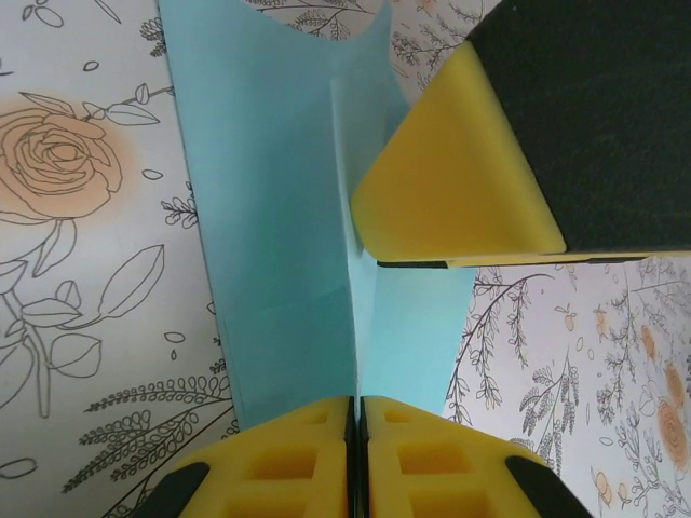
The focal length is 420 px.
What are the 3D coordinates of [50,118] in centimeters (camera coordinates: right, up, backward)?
(-6.7, 3.2, -9.3)

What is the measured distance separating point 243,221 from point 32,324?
0.052 m

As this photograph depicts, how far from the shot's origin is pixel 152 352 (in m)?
0.092

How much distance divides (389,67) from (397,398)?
13.6 centimetres

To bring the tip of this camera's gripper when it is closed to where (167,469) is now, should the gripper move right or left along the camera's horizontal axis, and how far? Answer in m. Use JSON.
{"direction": "left", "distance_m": 0.040}

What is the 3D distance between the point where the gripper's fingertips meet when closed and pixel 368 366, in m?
0.035

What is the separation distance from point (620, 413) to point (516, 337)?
0.310ft

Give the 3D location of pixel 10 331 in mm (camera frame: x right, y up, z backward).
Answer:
(-63, -14, -78)

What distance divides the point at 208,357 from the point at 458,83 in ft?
0.258

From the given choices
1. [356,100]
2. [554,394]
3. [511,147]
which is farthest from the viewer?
[554,394]

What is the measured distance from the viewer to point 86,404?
0.268ft

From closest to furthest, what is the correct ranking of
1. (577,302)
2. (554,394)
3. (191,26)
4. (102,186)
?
(102,186) → (191,26) → (554,394) → (577,302)

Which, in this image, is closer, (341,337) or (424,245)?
(424,245)

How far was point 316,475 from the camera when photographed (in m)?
0.061

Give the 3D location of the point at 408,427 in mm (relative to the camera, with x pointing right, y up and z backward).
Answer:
(10, -30, -74)

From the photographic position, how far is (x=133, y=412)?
0.086 meters

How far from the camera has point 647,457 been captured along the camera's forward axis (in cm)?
22.5

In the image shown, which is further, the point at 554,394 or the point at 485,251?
the point at 554,394

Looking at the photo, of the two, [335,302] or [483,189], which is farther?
[335,302]

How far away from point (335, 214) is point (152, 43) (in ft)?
0.227

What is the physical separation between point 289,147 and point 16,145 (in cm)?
6.8

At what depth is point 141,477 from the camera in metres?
0.084

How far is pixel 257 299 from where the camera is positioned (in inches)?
4.38

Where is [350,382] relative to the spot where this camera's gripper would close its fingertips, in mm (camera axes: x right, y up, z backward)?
(-1, -1, -26)

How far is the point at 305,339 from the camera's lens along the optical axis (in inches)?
4.60

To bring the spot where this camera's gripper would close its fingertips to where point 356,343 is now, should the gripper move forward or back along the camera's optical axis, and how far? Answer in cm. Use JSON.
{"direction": "forward", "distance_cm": 3.2}

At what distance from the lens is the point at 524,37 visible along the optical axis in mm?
61
